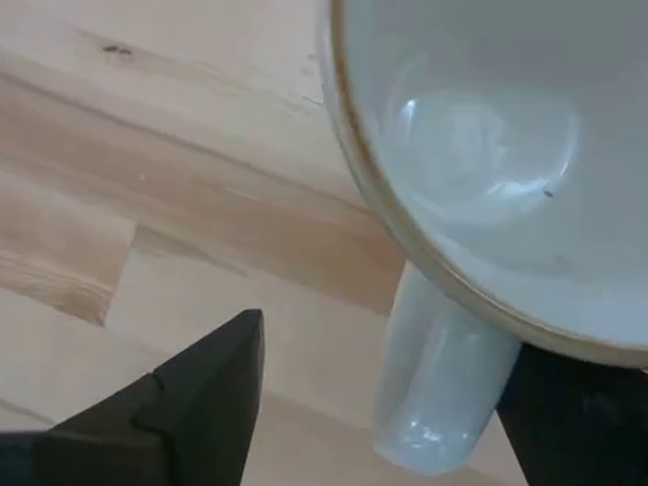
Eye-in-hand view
claw tip to the handle distance: 3.1 cm
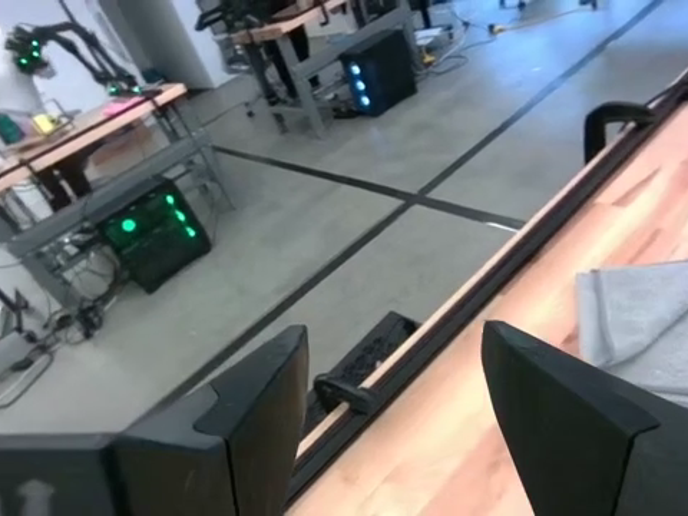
claw tip to the grey cloth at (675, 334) distance: 41.8 cm
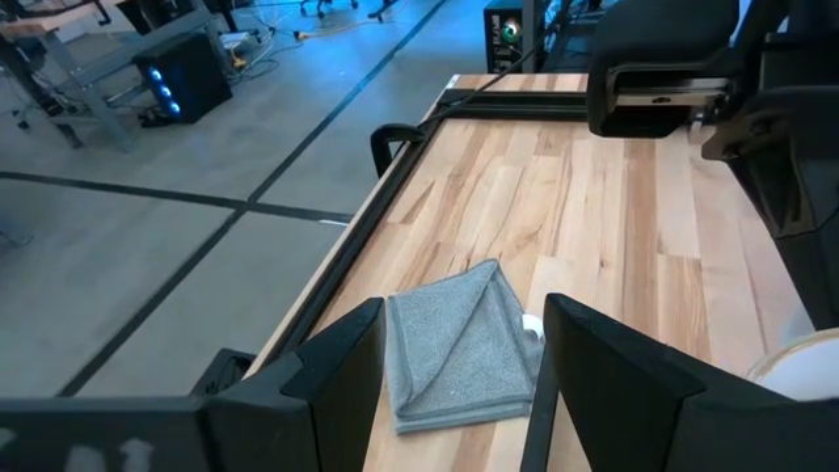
claw tip to the grey cloth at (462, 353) distance: 33.0 cm
